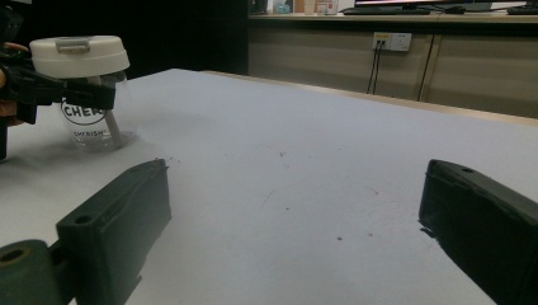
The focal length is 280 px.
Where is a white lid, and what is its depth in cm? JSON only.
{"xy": [67, 57], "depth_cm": 24.8}
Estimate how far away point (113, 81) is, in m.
0.284
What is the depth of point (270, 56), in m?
1.707
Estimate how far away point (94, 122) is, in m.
0.286
